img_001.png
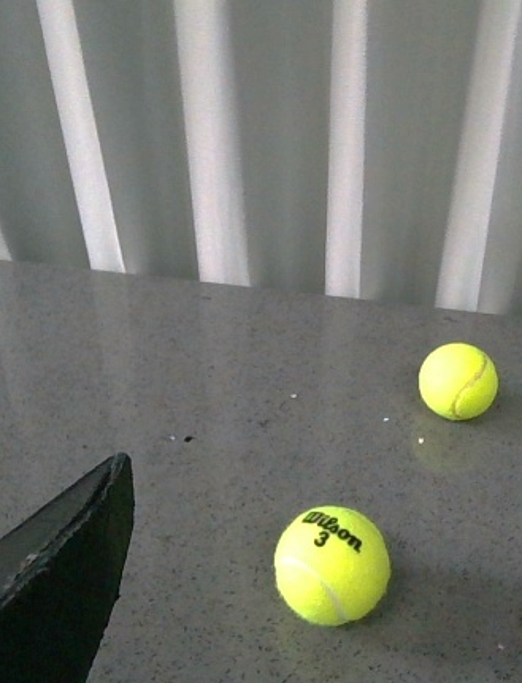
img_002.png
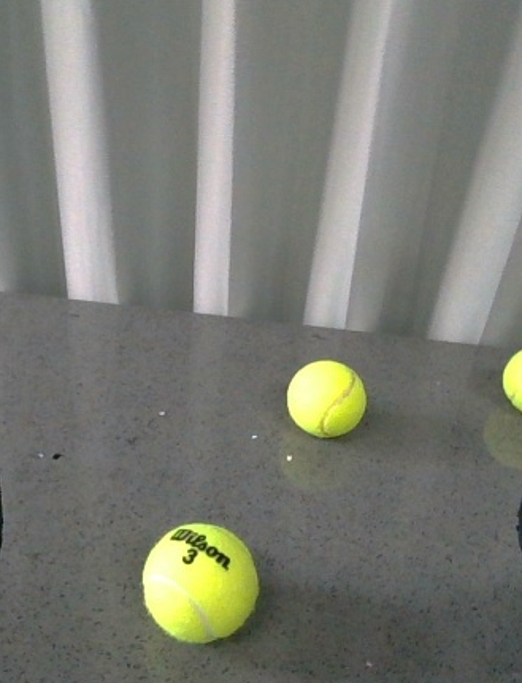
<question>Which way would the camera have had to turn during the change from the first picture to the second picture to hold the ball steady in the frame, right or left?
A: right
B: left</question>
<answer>B</answer>
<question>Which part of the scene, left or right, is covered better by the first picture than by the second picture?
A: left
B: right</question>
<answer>A</answer>
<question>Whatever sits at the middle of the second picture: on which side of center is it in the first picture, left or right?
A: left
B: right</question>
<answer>B</answer>
